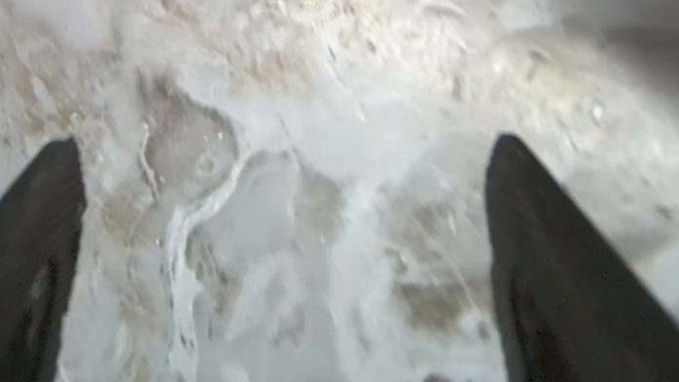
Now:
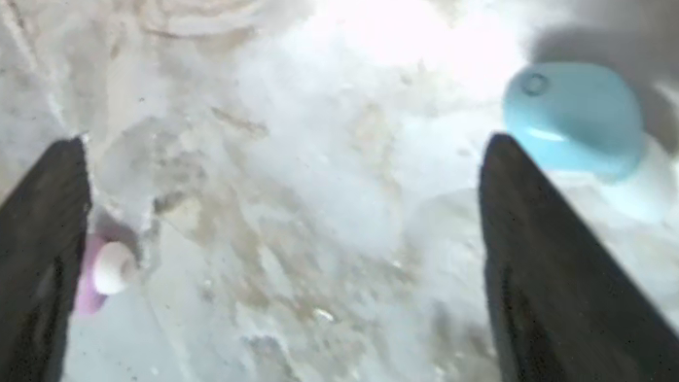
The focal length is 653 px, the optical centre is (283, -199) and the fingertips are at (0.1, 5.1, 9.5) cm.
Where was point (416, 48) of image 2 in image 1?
out of view
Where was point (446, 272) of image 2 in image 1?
[136, 40]
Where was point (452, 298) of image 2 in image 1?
[143, 60]
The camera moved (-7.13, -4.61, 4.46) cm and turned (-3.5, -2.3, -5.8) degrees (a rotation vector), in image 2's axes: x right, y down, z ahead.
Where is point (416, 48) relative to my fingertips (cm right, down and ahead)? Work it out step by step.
Same point in image 1: out of view, so can't triangulate
Depth ≈ 13.3 cm
Right of the camera ≈ 2.7 cm
Down from the camera ≈ 4.7 cm
From the fingertips = (right, down, depth) − fingertips = (2.7, 4.7, 13.3) − (0.1, 5.1, 9.5) = (2.6, -0.4, 3.8) cm
Between the fingers? no
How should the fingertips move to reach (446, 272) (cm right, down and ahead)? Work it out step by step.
Same point in image 1: (136, 40)
Lens distortion: small
Without the rotation = (136, 40) rotated by (3.5, 2.3, 5.8) degrees = (145, -20)
Shift in x = 145 − 446 = -301 px
Pixels from centre = 145 − 283 = -138 px
Depth = (focal length × move right − pixels from centre × move ahead) ÷ shift = (653 × (-7.13) − (-138) × 4.46) ÷ (-301) = (-4655.89 − (-615.48)) ÷ (-301) = -4040.41 ÷ (-301) = 13.4 cm
Right of the camera ≈ 3.4 cm
Down from the camera ≈ 9.0 cm
From the fingertips = (right, down, depth) − fingertips = (3.4, 9.0, 13.4) − (0.1, 5.1, 9.5) = (3.3, 3.9, 3.9) cm
Between the fingers? no
